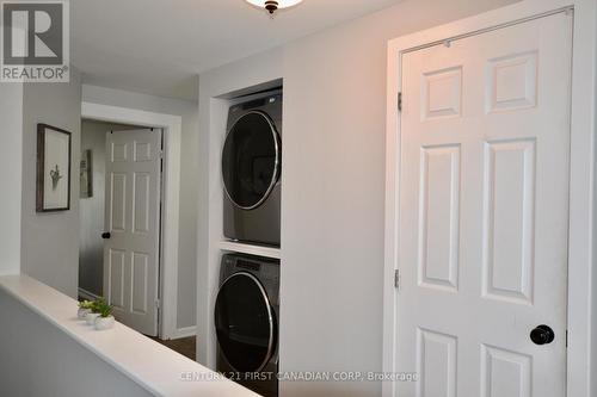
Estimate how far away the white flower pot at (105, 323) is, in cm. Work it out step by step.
Edges: (94, 324), (115, 322)
True size ≈ 7.4 cm
Size in the image = √((115 - 94)² + (324 - 322)²) = 21 px
Focal length ≈ 450 px
Distance = focal length · true size / size in the image = 450 · 7.4 / 21 = 158.6 cm
